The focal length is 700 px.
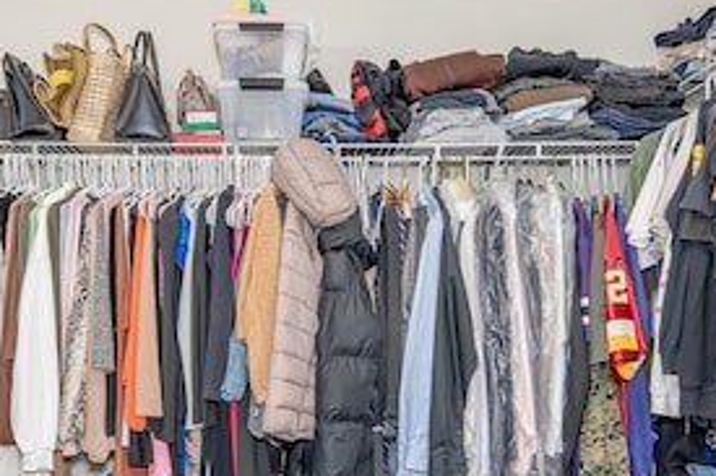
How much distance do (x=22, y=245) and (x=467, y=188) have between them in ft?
4.64

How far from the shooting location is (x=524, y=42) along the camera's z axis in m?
3.02

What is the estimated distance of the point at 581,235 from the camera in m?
2.26

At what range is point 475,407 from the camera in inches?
81.1

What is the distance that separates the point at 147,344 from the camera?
1957mm

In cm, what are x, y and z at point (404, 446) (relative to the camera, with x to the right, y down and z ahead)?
(13, 60, 196)

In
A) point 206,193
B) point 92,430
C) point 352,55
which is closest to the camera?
point 92,430

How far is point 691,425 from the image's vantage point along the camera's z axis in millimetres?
2248

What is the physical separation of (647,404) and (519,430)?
15.8 inches

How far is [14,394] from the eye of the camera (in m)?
1.88

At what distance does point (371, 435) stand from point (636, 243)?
38.1 inches

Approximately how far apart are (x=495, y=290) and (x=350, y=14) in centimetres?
136

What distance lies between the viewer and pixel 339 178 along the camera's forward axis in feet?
6.71

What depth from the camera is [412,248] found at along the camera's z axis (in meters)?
2.16

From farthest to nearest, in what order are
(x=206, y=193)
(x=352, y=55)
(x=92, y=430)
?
(x=352, y=55)
(x=206, y=193)
(x=92, y=430)

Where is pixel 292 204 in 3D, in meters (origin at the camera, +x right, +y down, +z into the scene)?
(-0.20, -0.08, 2.04)

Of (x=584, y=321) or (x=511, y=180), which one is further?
(x=511, y=180)

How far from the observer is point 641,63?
3.08m

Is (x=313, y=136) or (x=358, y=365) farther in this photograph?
(x=313, y=136)

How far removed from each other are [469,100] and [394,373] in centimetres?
104

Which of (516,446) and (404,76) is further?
(404,76)

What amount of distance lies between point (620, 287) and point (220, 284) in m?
1.18

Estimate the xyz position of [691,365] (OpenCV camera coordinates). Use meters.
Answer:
(0.88, 0.36, 1.94)
